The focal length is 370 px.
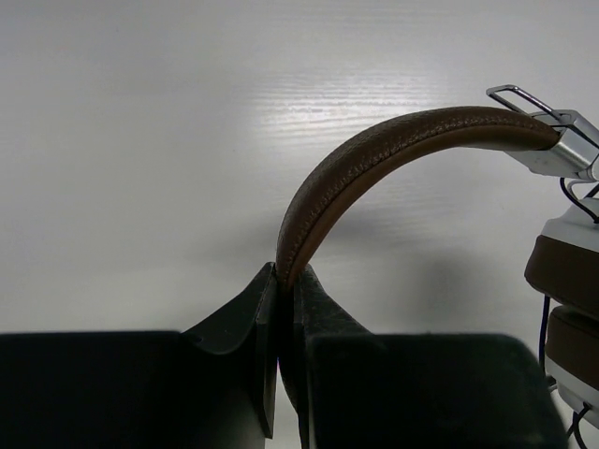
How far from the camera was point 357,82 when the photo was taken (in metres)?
0.249

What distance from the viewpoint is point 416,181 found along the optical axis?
0.845ft

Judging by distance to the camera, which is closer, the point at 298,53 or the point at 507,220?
the point at 298,53

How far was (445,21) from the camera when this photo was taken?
0.842 ft

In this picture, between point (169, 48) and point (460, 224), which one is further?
point (460, 224)

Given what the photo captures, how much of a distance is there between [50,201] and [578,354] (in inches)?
11.50

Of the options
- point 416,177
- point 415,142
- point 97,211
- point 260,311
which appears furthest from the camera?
point 416,177

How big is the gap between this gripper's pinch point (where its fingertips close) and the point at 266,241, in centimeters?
9.7

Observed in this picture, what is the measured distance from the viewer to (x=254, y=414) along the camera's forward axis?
6.9cm

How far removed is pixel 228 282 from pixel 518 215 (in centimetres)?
21.6

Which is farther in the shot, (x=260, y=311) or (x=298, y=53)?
(x=298, y=53)

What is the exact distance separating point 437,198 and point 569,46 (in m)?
0.155

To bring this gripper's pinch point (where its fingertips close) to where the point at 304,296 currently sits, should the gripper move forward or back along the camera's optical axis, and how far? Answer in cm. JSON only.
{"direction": "back", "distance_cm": 4.6}

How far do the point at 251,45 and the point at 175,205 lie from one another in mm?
115

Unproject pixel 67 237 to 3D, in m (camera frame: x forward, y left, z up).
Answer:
(0.226, 0.146, -0.005)

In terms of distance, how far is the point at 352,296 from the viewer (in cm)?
25.4

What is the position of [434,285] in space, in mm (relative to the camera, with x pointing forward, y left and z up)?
(263, -95, -40)

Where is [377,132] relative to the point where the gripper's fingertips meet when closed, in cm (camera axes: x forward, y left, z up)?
(-3.0, -3.0, 4.8)

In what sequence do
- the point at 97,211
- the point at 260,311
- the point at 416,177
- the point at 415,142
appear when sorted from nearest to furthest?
the point at 260,311 < the point at 415,142 < the point at 97,211 < the point at 416,177

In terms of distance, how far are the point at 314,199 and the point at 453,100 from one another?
0.638 ft

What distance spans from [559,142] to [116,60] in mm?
240

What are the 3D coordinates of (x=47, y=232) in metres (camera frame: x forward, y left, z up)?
(0.224, 0.158, -0.002)

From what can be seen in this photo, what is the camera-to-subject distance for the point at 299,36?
242 mm

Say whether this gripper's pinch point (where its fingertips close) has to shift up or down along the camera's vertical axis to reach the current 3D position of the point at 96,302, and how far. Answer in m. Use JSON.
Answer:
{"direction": "down", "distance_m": 0.030}

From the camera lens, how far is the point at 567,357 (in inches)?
6.36

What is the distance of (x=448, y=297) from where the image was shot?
0.868 feet

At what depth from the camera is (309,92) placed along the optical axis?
0.244 meters
